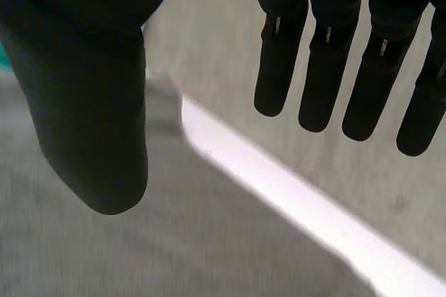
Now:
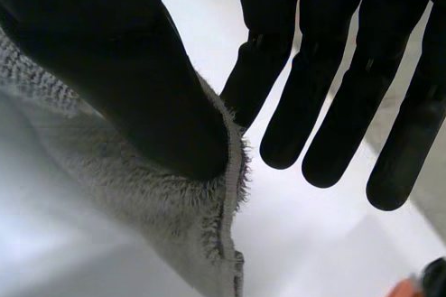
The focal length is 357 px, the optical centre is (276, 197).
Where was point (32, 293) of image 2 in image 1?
out of view
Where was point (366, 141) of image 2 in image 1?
[393, 244]
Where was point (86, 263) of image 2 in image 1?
out of view
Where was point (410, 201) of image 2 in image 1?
out of view
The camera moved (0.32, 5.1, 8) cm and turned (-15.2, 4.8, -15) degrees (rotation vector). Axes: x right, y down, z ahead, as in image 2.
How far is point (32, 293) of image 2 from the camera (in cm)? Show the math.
In image 1: out of view, so can't triangulate
Depth by eye ≈ 16.2 cm
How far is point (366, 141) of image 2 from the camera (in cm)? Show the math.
In image 1: (393, 244)
Lens distortion: small
Corrected for the turn = (393, 244) rotated by (15.2, -4.8, 15) degrees = (357, 174)
Shift in y = 174 - 141 = 33 px
Pixels from centre = 174 - 197 = -23 px
Depth = (focal length · move down - pixels from centre · move ahead) / shift = (357 · 5.1 - (-23) · 8) / 33 = (1820.7 - (-184)) / 33 = 2004.7 / 33 = 60.7 cm
